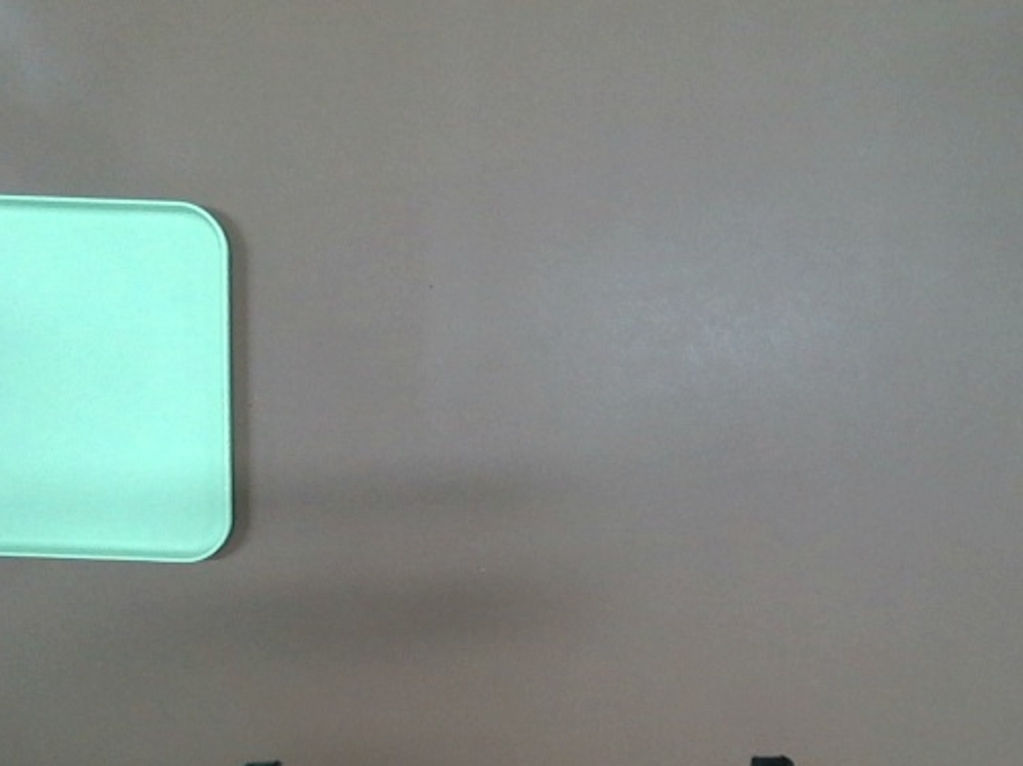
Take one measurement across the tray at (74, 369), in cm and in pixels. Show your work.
Real size ≈ 26.6 cm
Edge pixels: (73, 200), (73, 557)
Size in the image = 557 - 200 = 357 px
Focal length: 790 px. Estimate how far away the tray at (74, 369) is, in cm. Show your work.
Distance = focal length · real size / size in the image = 790 · 26.6 / 357 = 58.9 cm
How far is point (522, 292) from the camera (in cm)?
58.2
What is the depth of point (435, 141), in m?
0.57
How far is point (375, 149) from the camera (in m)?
0.57
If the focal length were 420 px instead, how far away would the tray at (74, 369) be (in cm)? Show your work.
Distance = focal length · real size / size in the image = 420 · 26.6 / 357 = 31.3 cm
